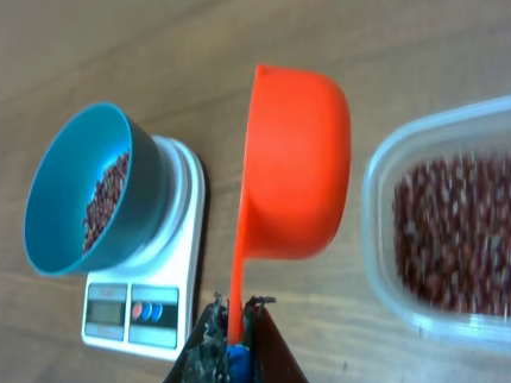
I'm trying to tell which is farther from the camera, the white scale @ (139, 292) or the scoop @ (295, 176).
The white scale is deeper.

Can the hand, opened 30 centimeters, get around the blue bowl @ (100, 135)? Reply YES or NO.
YES

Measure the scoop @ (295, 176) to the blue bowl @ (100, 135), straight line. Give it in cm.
37 centimeters or so.

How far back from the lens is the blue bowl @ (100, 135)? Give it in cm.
42 centimeters, roughly.

